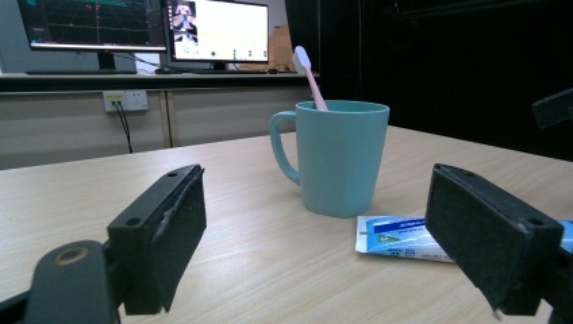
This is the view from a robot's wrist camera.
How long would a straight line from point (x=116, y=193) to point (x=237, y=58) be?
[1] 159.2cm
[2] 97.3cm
1
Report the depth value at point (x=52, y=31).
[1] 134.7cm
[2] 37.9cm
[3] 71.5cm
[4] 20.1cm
1
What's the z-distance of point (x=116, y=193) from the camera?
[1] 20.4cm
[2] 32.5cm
2
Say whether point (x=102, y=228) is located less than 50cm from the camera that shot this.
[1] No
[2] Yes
2
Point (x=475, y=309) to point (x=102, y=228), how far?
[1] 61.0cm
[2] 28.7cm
2
